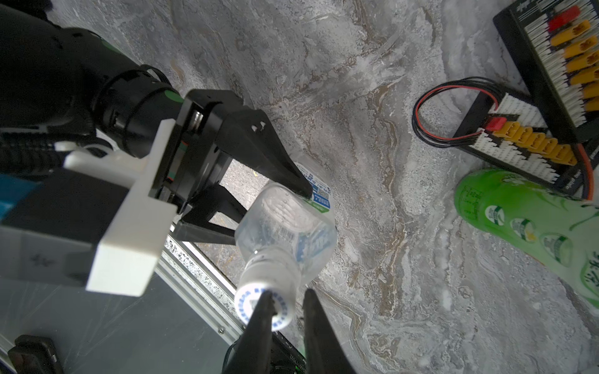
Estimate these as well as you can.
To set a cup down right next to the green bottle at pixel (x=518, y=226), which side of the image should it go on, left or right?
right
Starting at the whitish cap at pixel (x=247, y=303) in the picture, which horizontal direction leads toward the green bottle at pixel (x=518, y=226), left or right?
right
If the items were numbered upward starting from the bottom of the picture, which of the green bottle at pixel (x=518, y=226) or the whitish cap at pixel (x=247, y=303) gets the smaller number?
the whitish cap
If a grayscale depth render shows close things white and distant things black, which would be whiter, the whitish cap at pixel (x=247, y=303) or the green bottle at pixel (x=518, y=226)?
the whitish cap
